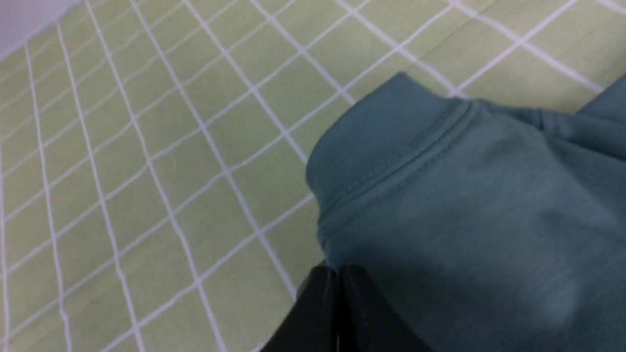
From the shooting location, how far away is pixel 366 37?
1.067 feet

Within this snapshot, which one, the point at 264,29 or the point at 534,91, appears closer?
the point at 534,91

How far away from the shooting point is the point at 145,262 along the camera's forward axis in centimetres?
28.2

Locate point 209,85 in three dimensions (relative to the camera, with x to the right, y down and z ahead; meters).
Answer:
(-0.094, -0.082, 0.369)

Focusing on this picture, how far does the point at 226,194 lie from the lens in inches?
11.35

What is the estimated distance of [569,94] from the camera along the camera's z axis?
9.14 inches

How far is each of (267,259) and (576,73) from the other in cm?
19.4

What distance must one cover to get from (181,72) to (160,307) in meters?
0.224

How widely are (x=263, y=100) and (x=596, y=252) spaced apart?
234 millimetres

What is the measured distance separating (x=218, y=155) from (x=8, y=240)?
19.1 cm

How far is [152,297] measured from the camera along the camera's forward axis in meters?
0.264

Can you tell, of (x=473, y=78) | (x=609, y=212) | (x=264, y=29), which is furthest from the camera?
(x=264, y=29)

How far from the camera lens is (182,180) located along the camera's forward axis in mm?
314

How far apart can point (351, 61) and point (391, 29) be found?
0.037 m

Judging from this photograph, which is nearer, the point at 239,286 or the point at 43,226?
the point at 239,286

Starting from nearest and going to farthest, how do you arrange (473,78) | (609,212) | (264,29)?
(609,212) < (473,78) < (264,29)

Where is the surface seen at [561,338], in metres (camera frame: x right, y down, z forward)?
(0.089, 0.057, 0.166)

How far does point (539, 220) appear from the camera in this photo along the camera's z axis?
0.598ft

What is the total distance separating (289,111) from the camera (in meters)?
0.312

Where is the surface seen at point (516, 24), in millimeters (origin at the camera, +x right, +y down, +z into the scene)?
(119, -98, 274)

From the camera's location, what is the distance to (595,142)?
0.206m

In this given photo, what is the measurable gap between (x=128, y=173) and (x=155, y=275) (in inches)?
4.21

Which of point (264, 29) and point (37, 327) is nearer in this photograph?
point (37, 327)
